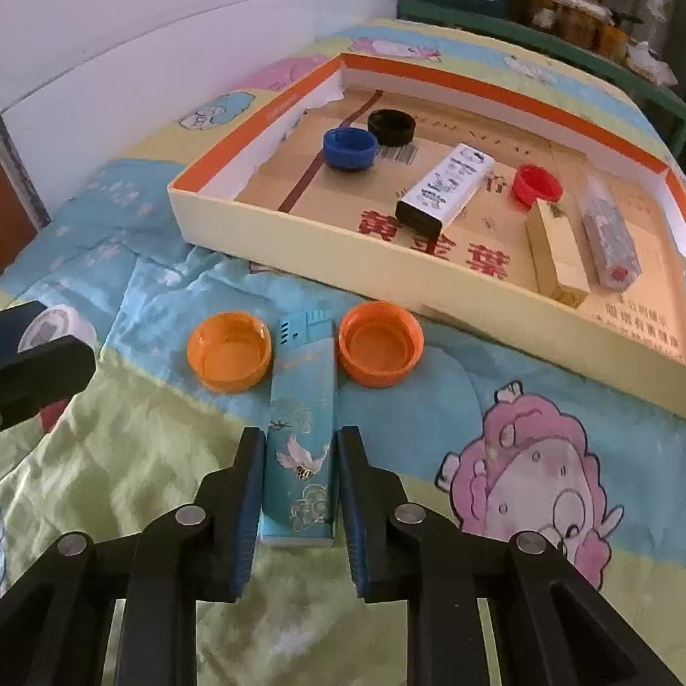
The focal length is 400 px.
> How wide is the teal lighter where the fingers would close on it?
2.1 cm
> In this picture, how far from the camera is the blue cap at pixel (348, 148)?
20.9 cm
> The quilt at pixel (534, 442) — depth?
12.2 cm
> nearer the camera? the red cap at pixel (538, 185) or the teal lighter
the teal lighter
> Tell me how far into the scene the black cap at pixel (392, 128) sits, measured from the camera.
22.0 cm
